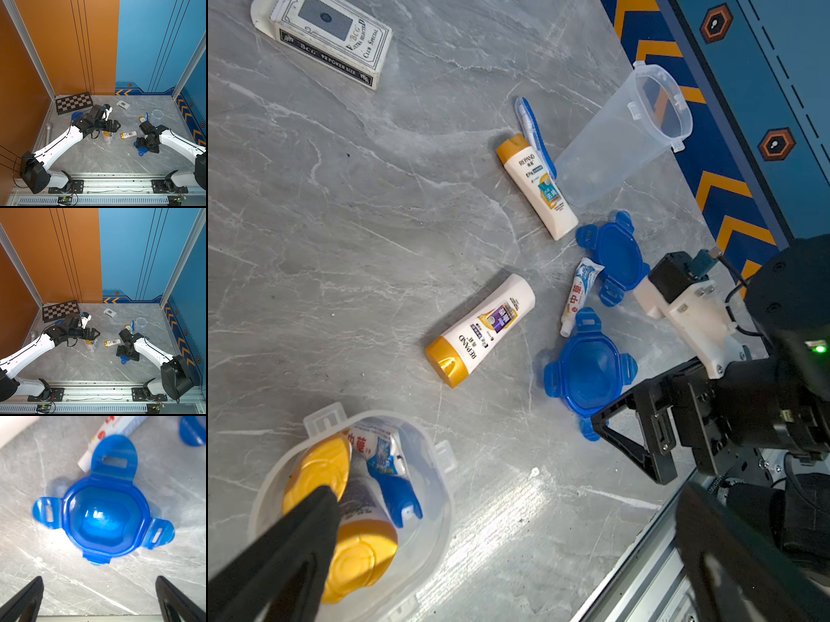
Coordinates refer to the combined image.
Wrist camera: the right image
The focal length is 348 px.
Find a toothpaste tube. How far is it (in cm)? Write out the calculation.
Pixel: (581, 294)
Opposite edges: (559, 329), (593, 261)
Apparent size = √((593 − 559)² + (329 − 261)²) = 76 px
True size ≈ 8.9 cm
Depth = focal length × true size ÷ apparent size = 348 × 8.9 ÷ 76 = 40.8 cm
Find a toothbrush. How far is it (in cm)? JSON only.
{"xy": [532, 131], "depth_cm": 42.4}
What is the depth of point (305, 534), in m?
0.08
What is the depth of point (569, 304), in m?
0.39
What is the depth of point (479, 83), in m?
0.42
